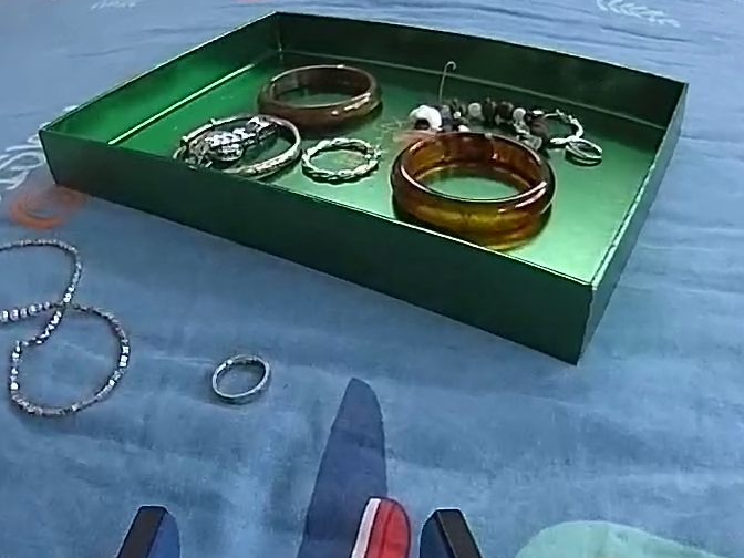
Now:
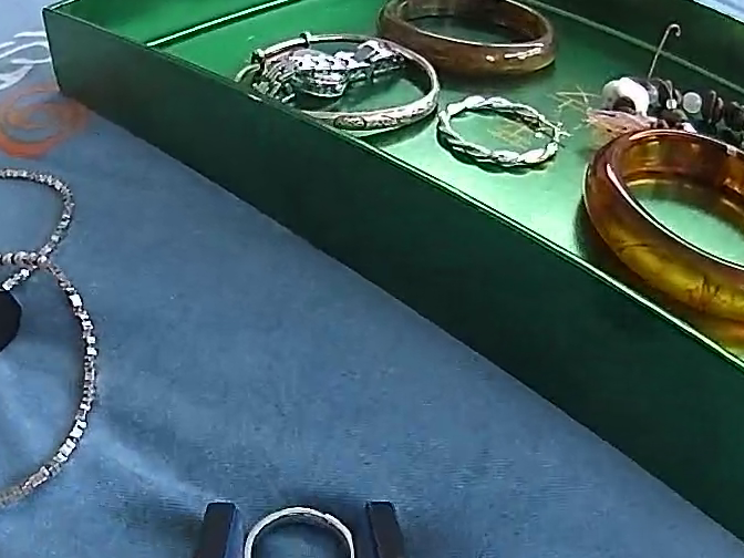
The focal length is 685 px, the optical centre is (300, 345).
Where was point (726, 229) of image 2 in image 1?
[493, 183]
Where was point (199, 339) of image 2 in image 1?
[185, 300]
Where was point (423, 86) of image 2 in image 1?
[291, 140]
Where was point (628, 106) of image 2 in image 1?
[424, 124]
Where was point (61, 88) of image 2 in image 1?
[56, 181]
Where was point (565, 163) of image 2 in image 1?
[383, 169]
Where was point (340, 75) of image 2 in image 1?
[238, 145]
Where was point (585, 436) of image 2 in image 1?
[395, 302]
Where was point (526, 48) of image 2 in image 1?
[357, 100]
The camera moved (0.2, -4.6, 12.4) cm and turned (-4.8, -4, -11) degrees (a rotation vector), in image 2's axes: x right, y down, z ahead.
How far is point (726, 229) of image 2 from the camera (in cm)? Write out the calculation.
Same point in image 1: (493, 183)
Lens distortion: too large to triangulate
Depth ≈ 17.2 cm
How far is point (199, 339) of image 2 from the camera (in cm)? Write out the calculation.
Same point in image 1: (185, 300)
Lens distortion: small
Corrected for the turn = (185, 300) rotated by (4.8, 4, 11) degrees = (249, 226)
Shift in y = 226 - 339 = -113 px
Pixels from centre = 226 - 345 = -119 px
Depth = (focal length * move down - pixels from centre * move ahead) / shift = (685 * (-4.6) - (-119) * 12.4) / (-113) = (-3151 - (-1475.6)) / (-113) = -1675.4 / (-113) = 14.8 cm
